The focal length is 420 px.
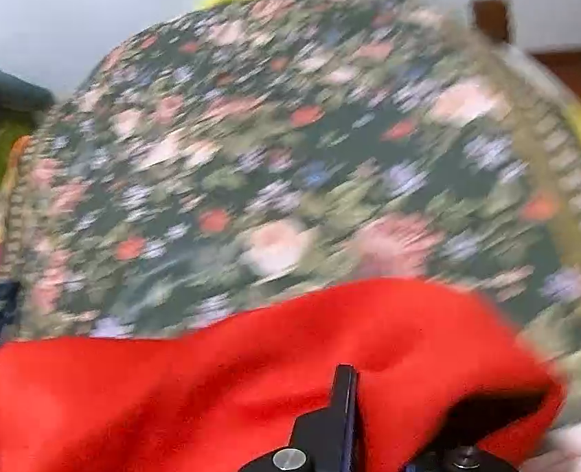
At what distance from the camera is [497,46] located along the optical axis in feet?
1.384

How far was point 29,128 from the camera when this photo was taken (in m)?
1.565

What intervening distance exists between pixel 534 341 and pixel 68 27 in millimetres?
1737

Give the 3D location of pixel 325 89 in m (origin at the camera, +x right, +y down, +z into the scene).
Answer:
(0.030, -0.139, 0.385)

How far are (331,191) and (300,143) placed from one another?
65 millimetres

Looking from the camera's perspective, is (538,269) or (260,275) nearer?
(538,269)

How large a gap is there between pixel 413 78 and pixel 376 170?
12.1 centimetres

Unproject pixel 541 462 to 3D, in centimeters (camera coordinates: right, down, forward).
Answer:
(9.2, 8.7, 12.2)

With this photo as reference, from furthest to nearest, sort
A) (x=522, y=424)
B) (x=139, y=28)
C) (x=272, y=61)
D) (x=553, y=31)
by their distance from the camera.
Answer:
1. (x=139, y=28)
2. (x=553, y=31)
3. (x=272, y=61)
4. (x=522, y=424)

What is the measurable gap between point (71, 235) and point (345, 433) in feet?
1.083

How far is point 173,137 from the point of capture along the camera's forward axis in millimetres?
373

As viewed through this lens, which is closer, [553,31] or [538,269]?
[538,269]

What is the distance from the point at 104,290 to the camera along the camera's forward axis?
27.0cm

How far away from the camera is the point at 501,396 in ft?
0.286

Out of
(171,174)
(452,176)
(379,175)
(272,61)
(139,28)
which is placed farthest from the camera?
(139,28)

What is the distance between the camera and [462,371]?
89 mm

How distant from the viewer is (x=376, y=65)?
0.392 metres

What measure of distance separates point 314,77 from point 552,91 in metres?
0.233

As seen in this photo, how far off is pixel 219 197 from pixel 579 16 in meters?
1.468

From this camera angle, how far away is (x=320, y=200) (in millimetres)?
286

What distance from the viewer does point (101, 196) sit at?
1.229 ft

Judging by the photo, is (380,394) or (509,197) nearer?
(380,394)

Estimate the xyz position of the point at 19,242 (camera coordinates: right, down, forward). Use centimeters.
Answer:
(-41.6, 0.1, 54.4)
